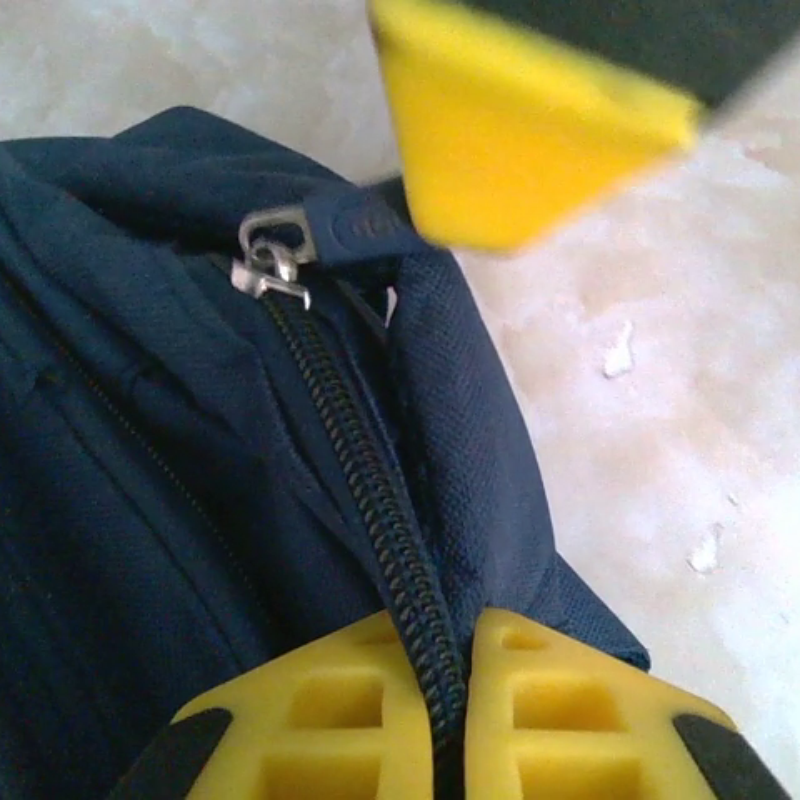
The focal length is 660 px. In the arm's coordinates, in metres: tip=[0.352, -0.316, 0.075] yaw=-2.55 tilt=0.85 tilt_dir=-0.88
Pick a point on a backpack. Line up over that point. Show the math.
Backpack: at (94, 467)
Spot straight below the gripper: (479, 656)
Error right in the image ~ -0.058 m
Error up in the image ~ 0.026 m
Image right, in the arm's axes = (cos(yaw), sin(yaw)) = (cos(-2.55), sin(-2.55)) = (-0.830, -0.558)
Image up, in the arm's axes = (-sin(yaw), cos(yaw)) = (0.558, -0.830)
Move = error right * image right + error up * image up = -0.058 * (-0.830, -0.558) + 0.026 * (0.558, -0.830) = (0.063, 0.011) m
Target = tip + move = (0.352, -0.316) + (0.063, 0.011) = (0.415, -0.305) m
Length of the move = sqrt(0.063**2 + 0.011**2) = 0.064 m
Lined up to begin with (within 0.02 m)? 0.064 >= 0.02, so no
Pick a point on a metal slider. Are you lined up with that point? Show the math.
Metal slider: at (275, 250)
Spot straight below the gripper: (479, 656)
Error right in the image ~ -0.024 m
Error up in the image ~ 0.052 m
Image right, in the arm's axes = (cos(yaw), sin(yaw)) = (cos(-2.55), sin(-2.55)) = (-0.830, -0.558)
Image up, in the arm's axes = (-sin(yaw), cos(yaw)) = (0.558, -0.830)
Move = error right * image right + error up * image up = -0.024 * (-0.830, -0.558) + 0.052 * (0.558, -0.830) = (0.049, -0.030) m
Target = tip + move = (0.352, -0.316) + (0.049, -0.030) = (0.401, -0.346) m
Length of the move = sqrt(0.049**2 + (-0.030)**2) = 0.057 m
Lined up (within 0.02 m)? 0.057 >= 0.02, so no
